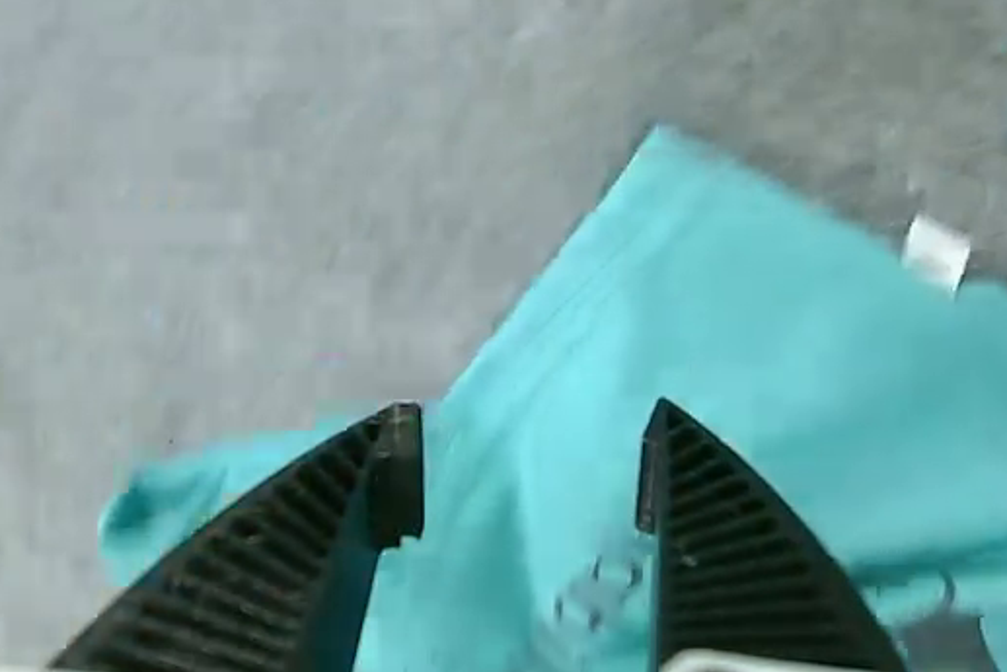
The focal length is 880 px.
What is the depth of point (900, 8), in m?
0.188
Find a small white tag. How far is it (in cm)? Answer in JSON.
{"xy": [935, 250], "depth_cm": 20.5}
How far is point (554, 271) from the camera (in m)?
0.208
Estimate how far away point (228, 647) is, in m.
0.082
